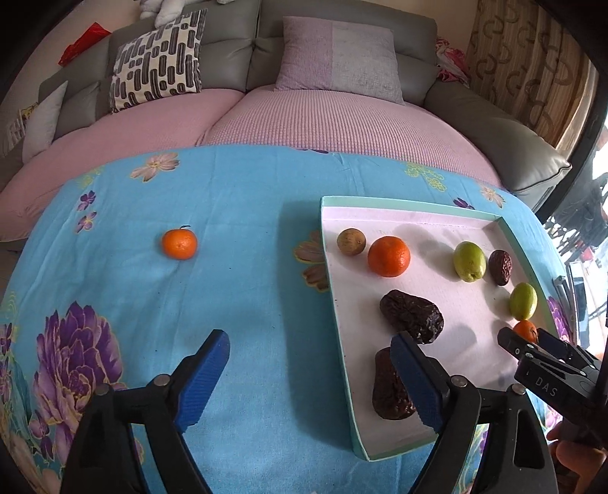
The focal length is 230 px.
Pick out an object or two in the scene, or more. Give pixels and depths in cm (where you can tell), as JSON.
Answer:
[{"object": "tray", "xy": [335, 289]}, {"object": "dark date", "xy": [390, 388], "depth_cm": 13.1}, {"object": "blue cloth", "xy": [236, 236], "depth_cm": 22.6}]

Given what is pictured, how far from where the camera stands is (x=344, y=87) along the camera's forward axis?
53.2 cm

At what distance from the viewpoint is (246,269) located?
206 mm

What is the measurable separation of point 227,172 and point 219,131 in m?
0.20

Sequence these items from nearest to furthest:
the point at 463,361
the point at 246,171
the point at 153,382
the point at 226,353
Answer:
1. the point at 153,382
2. the point at 226,353
3. the point at 463,361
4. the point at 246,171

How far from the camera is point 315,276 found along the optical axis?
0.21m

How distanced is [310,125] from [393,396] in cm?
44.5

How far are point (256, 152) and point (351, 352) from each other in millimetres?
294

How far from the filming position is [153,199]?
24.2 centimetres

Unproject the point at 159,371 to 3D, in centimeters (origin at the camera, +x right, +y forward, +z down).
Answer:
(-11.7, 14.4, 8.1)

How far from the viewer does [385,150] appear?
0.38 metres

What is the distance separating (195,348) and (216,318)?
3.1 centimetres

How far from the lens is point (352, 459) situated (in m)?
0.12

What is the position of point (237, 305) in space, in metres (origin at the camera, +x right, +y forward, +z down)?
(-0.058, 0.185, 0.031)

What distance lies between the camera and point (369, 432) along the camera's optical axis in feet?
0.44

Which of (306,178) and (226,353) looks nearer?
(226,353)

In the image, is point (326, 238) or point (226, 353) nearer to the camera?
point (226, 353)

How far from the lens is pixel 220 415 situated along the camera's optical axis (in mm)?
133
